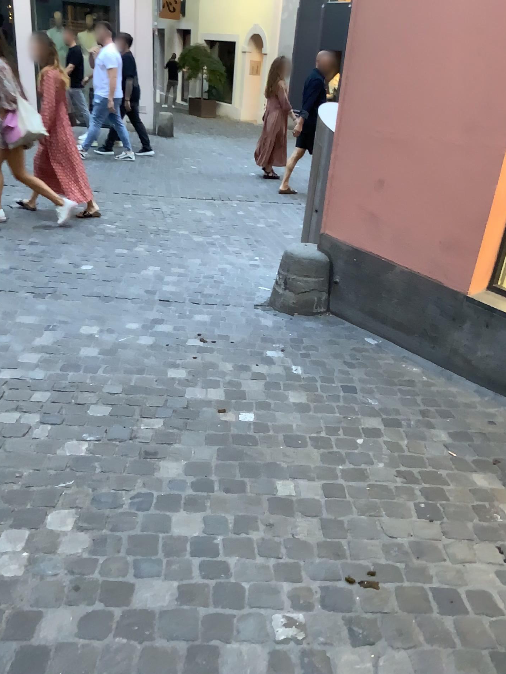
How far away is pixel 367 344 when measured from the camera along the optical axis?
10.9 feet

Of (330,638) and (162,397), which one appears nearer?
(330,638)

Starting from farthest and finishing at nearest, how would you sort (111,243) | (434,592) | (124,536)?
(111,243) → (124,536) → (434,592)

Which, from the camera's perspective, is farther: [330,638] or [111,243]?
[111,243]

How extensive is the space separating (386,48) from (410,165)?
25.3 inches

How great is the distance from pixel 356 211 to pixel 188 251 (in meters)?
1.79

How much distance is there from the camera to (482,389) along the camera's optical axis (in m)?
2.84

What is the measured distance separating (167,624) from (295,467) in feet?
2.72

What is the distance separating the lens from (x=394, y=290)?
10.8 feet

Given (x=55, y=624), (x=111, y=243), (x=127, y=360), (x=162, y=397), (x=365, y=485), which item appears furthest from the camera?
(x=111, y=243)

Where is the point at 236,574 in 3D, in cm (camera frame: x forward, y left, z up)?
(163, 5, -68)

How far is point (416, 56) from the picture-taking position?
2.86m

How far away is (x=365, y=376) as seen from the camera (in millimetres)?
2936

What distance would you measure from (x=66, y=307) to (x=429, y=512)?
2461 mm

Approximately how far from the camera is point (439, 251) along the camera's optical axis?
117 inches

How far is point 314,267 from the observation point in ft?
12.1

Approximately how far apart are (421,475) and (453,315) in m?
1.10

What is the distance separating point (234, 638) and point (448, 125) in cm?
246

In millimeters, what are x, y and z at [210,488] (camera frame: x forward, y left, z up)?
(1993, 150, -532)

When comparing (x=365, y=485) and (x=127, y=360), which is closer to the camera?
(x=365, y=485)

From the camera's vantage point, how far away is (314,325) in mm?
3555

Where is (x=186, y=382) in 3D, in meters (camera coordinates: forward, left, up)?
(2.72, 0.32, -0.21)

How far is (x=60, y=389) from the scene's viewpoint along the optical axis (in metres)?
2.54
